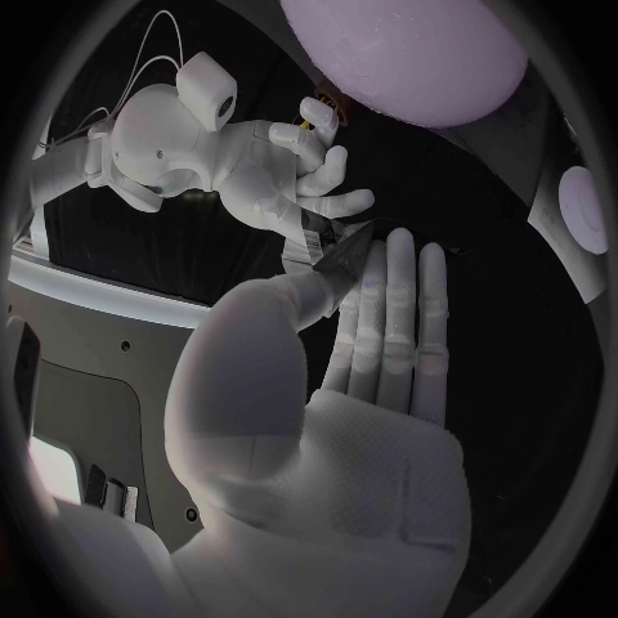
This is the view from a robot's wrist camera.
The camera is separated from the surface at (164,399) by 0.92 m.
